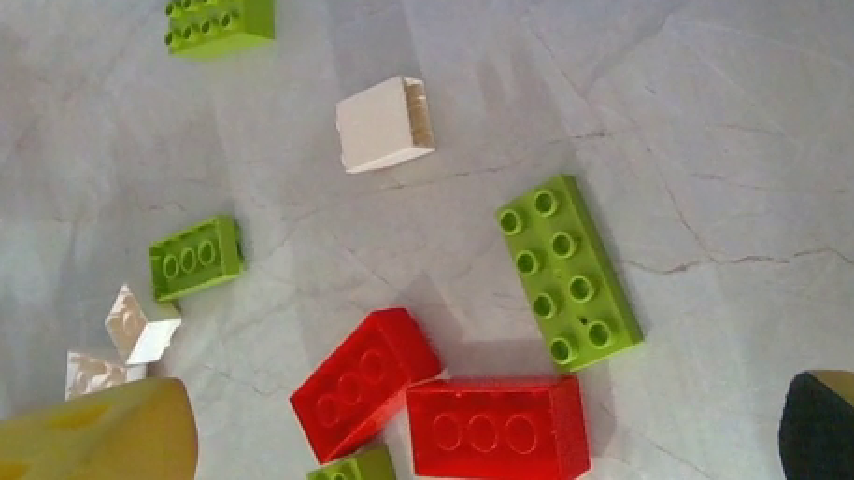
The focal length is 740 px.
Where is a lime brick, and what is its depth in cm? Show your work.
Pixel: (587, 324)
Opposite edges: (529, 192), (602, 358)
Size in pixels = sqrt((602 - 529)^2 + (358 - 192)^2) = 181 px
Physical size ≈ 6.1 cm
Distance from the camera = focal length * physical size / size in pixels = 740 * 6.1 / 181 = 24.9 cm
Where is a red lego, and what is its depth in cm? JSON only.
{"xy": [492, 430], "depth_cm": 25.4}
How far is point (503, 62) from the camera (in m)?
0.289
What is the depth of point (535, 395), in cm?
24.6
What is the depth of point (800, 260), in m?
0.221
